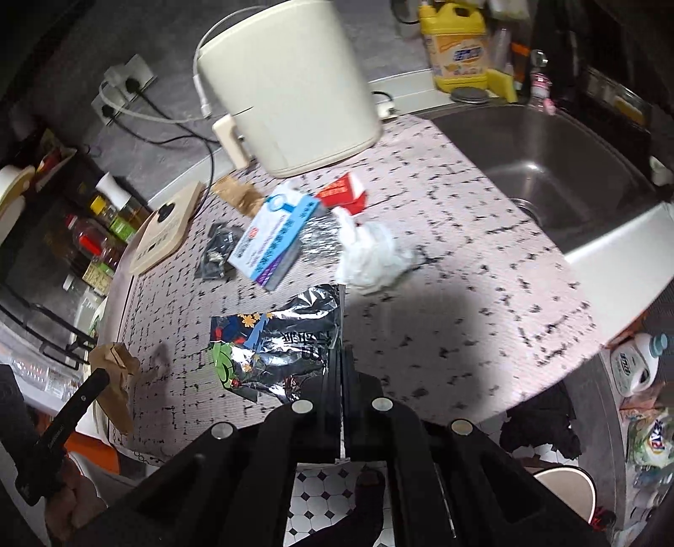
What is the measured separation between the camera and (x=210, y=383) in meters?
0.23

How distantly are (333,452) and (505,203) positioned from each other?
272mm

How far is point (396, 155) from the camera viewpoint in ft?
1.02

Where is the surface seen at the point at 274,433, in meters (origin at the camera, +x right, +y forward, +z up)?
(-0.018, 0.063, -0.041)

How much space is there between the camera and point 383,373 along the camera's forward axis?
0.604 ft

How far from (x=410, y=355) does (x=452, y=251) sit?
100 millimetres

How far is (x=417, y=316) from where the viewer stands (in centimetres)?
19.8

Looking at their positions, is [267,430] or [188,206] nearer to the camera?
[267,430]

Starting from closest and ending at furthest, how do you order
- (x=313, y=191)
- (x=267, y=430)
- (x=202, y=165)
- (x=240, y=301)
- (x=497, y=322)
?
(x=267, y=430)
(x=497, y=322)
(x=240, y=301)
(x=313, y=191)
(x=202, y=165)

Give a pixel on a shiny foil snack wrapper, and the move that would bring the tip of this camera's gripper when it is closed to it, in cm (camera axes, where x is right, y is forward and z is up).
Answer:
(274, 341), offset (-3.4, 0.1, 0.9)

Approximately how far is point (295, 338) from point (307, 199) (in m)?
0.17

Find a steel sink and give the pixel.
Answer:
(560,177)

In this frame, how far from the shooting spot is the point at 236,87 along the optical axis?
0.761 feet

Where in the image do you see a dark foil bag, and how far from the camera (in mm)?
(219, 253), 283 mm

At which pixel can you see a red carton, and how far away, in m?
(343,196), 0.277 m

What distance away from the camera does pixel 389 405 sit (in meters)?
0.08

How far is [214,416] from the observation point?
211 mm

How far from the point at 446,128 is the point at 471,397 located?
439 millimetres

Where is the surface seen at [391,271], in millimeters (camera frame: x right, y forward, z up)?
(41, 192, 13)

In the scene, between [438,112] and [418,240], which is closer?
[418,240]

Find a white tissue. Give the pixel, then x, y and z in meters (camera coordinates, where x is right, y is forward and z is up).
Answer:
[373,259], at (0.028, 0.199, 0.022)

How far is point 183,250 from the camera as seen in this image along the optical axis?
39.5 cm

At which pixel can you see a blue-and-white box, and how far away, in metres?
[274,238], 0.254 metres
